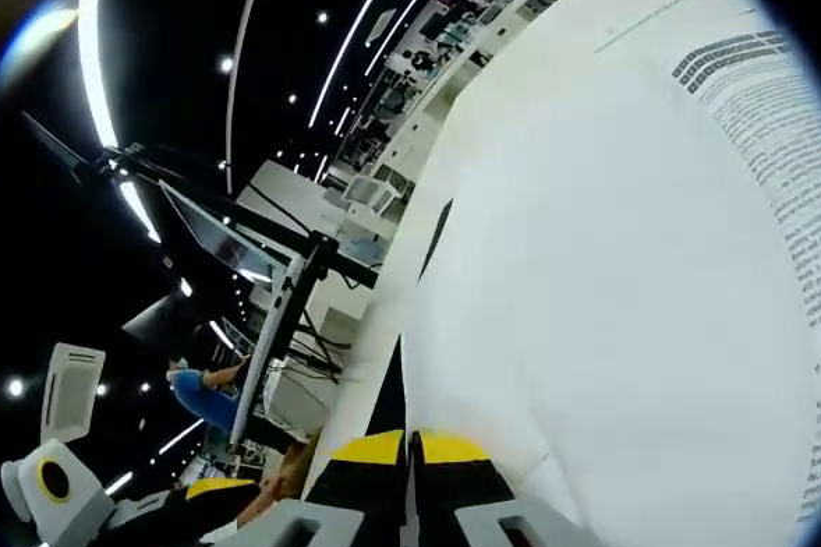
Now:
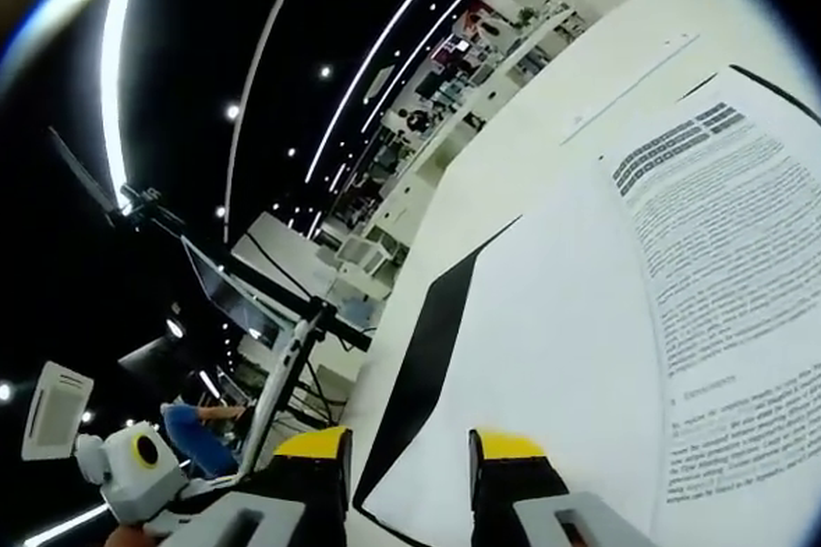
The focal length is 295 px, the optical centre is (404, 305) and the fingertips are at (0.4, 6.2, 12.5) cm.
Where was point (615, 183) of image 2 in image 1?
[677, 81]
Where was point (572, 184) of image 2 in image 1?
[619, 84]
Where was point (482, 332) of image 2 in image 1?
[510, 258]
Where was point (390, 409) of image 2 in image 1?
[398, 355]
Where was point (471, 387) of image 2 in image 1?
[501, 322]
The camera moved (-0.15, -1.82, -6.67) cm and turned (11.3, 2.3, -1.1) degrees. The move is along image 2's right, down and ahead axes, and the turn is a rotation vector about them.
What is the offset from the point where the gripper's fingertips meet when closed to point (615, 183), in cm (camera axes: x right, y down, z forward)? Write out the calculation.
Same point in image 1: (677, 81)
Lens distortion: too large to triangulate
Depth ≈ 16.6 cm
Right of the camera ≈ 15.9 cm
Down from the camera ≈ -9.2 cm
From the fingertips = (right, down, depth) − fingertips = (15.9, -9.2, 16.6) − (0.4, 6.2, 12.5) = (15.5, -15.4, 4.1) cm
Between the fingers? no
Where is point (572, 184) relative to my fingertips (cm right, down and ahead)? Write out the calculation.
Same point in image 1: (619, 84)
Lens distortion: too large to triangulate
Depth ≈ 22.2 cm
Right of the camera ≈ 15.3 cm
Down from the camera ≈ -11.0 cm
From the fingertips = (right, down, depth) − fingertips = (15.3, -11.0, 22.2) − (0.4, 6.2, 12.5) = (14.9, -17.2, 9.7) cm
Between the fingers? no
